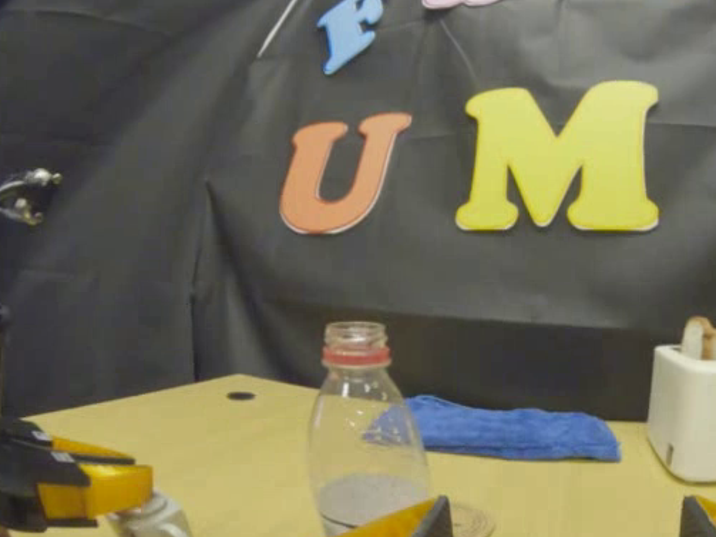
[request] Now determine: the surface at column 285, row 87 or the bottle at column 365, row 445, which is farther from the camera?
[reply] When the surface at column 285, row 87 and the bottle at column 365, row 445 are compared by camera distance, the farther is the surface at column 285, row 87.
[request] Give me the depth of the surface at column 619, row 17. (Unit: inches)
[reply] The camera is separated from the surface at column 619, row 17 by 27.9 in.
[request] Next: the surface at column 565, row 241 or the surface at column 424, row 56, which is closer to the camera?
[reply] Measured from the camera, the closer of the surface at column 565, row 241 and the surface at column 424, row 56 is the surface at column 565, row 241.
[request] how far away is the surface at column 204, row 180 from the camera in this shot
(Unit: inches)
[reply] Seen from the camera, the surface at column 204, row 180 lies at a depth of 52.0 in.
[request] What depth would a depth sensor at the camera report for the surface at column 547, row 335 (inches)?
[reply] The camera sees the surface at column 547, row 335 at a depth of 26.6 in.
